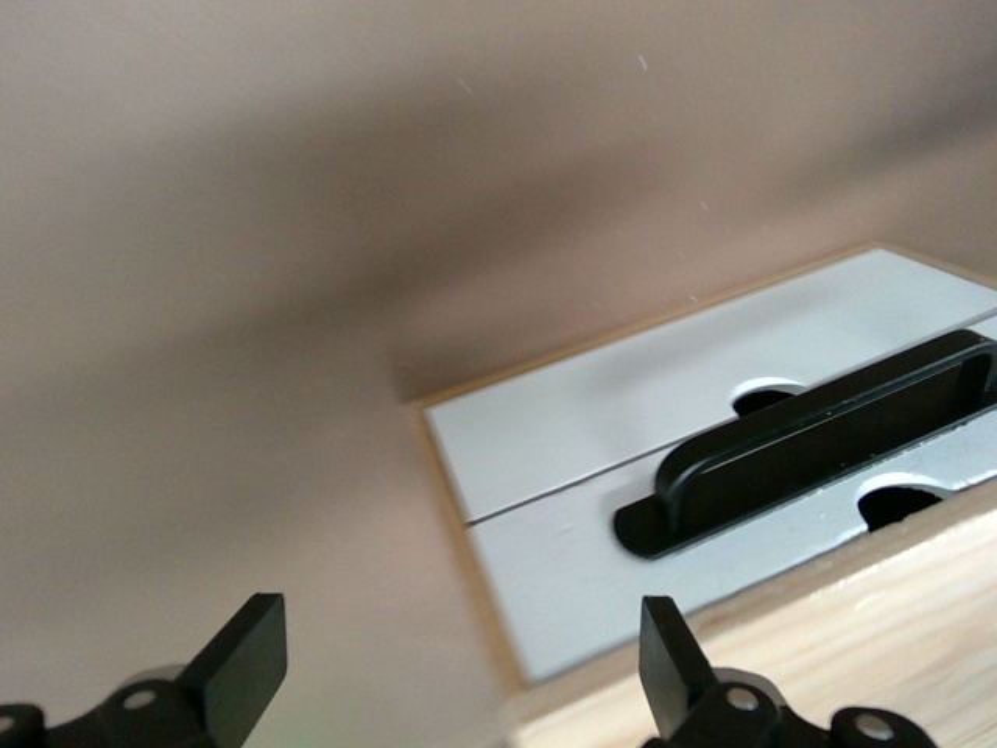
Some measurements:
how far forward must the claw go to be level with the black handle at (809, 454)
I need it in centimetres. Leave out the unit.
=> 10.0
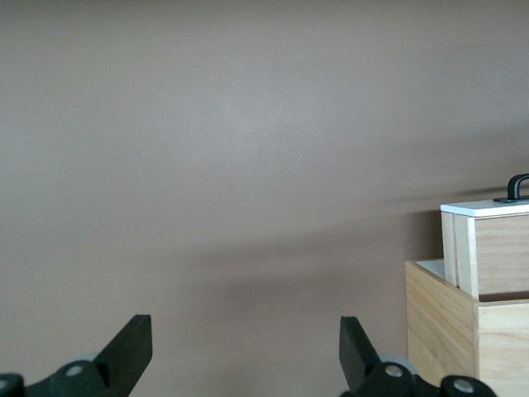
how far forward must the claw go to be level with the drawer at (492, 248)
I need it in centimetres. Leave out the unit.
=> 28.8
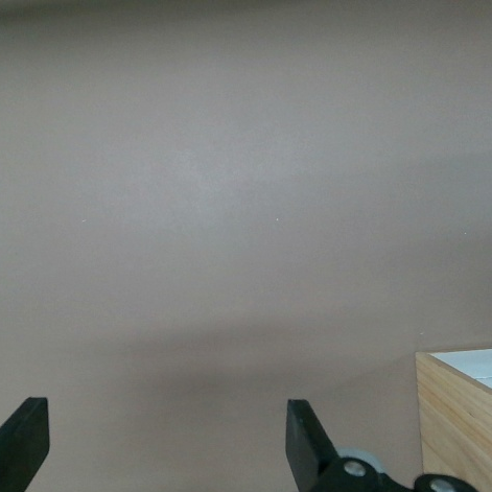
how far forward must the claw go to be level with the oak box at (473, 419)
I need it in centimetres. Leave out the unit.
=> 26.1
